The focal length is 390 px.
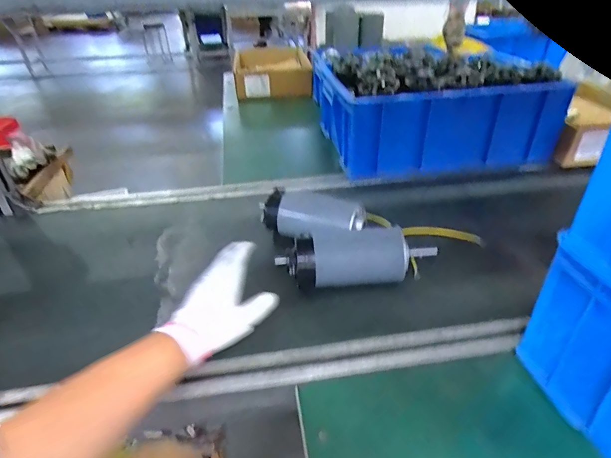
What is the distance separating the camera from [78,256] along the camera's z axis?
700mm

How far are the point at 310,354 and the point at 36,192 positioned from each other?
74.4 cm

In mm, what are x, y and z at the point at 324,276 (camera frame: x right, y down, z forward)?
(27, 66, 550)

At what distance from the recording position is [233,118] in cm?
141.3

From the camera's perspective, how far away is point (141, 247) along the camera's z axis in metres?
0.69

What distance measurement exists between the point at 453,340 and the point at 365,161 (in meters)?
0.46

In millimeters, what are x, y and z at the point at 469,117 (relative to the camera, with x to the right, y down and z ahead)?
(340, -232, 815)

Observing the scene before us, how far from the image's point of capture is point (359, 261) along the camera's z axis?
0.56 m

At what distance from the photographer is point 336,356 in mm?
472

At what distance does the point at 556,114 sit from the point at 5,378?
109.7 cm

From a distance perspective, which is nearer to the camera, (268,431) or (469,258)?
(469,258)

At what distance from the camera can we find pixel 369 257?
1.851ft

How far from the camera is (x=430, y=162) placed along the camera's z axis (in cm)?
86.3

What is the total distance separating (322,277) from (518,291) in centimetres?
30.9

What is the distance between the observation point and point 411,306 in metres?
0.57

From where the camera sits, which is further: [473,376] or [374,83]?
[374,83]

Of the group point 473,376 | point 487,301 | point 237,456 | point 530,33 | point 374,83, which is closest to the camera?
point 473,376

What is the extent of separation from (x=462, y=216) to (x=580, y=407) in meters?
0.41

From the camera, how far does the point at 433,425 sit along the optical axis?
40.4 centimetres

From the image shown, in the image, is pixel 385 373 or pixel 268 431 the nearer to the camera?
pixel 385 373

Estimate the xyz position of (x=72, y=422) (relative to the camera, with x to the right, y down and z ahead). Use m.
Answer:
(-0.199, 0.166, 0.336)

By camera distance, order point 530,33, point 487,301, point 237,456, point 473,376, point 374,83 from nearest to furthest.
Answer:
1. point 473,376
2. point 487,301
3. point 374,83
4. point 237,456
5. point 530,33

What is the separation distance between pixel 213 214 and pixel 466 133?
55.4 cm
